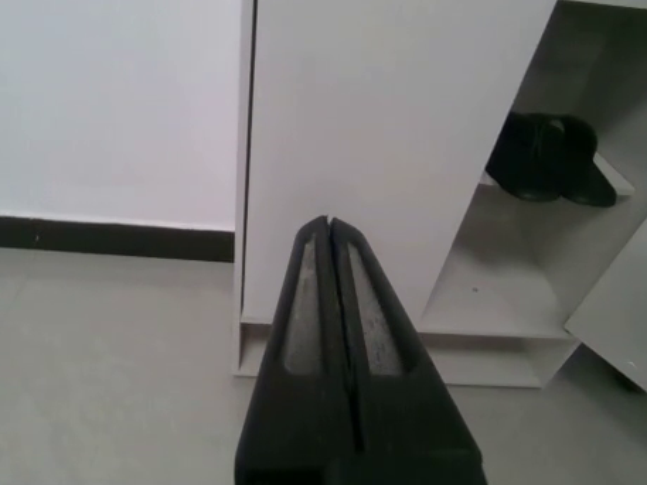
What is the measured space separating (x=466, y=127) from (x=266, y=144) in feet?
0.58

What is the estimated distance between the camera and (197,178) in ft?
2.25

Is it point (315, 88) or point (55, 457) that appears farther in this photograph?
point (55, 457)

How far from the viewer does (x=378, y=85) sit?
1.243ft

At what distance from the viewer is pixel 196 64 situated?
1.921ft

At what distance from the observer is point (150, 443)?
0.54m

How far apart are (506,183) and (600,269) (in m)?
0.19

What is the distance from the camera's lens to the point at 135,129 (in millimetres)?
631

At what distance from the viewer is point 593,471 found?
62.7 centimetres

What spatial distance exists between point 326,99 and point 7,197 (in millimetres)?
576

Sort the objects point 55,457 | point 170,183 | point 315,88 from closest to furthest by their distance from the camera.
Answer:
point 315,88
point 55,457
point 170,183

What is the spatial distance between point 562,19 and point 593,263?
30.3 cm

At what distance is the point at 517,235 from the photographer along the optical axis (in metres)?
0.73

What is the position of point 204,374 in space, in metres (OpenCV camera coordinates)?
(-0.168, 0.184, 0.622)

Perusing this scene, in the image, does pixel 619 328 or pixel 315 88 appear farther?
pixel 619 328

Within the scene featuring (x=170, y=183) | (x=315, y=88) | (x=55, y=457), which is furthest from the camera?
(x=170, y=183)

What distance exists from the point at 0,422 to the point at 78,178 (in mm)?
352

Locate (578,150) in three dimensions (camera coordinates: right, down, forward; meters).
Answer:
(0.295, -0.107, 0.552)

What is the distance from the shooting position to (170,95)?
0.61 m

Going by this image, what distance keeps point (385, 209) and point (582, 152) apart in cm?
26.6

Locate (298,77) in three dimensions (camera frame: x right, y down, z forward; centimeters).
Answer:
(-2.2, -13.2, 36.6)

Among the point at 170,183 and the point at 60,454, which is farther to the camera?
the point at 170,183

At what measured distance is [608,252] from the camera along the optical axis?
565mm
